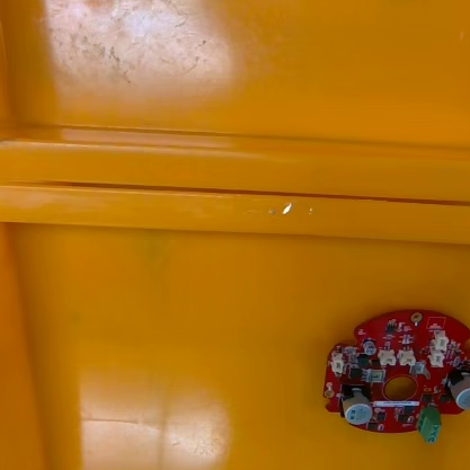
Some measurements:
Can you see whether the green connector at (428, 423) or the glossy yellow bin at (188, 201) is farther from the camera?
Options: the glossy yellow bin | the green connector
the green connector
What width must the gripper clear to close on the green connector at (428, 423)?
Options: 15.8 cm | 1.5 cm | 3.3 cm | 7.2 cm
1.5 cm
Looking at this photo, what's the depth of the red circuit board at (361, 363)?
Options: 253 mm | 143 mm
253 mm
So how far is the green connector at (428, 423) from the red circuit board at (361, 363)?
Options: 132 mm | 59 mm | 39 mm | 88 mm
59 mm
